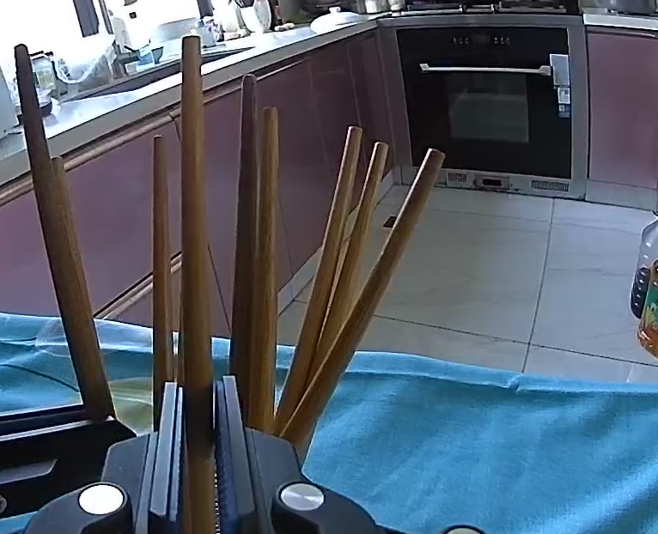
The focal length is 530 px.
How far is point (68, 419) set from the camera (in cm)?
11.3

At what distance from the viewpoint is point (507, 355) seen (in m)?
1.425

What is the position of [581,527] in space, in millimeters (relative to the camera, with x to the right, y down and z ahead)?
(135, 125, 221)

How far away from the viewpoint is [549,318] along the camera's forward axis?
5.026 ft

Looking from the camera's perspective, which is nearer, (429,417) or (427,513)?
(427,513)

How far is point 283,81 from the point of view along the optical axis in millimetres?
1544

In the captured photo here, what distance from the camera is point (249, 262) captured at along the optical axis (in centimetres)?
14.2

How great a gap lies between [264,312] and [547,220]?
2.144m

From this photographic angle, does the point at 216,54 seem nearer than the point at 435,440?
No

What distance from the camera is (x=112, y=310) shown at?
1.020 m

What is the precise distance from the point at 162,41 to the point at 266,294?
5.975 ft

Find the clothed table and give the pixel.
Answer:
(619,533)

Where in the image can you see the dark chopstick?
(50, 224)

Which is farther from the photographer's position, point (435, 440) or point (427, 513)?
point (435, 440)

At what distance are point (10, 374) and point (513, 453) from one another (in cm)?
37.5

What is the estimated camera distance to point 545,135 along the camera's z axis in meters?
2.090

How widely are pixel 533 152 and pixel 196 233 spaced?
7.557 ft

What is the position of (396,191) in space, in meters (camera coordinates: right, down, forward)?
(0.327, -0.353, 2.478)

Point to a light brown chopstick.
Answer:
(193, 190)

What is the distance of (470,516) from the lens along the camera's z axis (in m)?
0.241
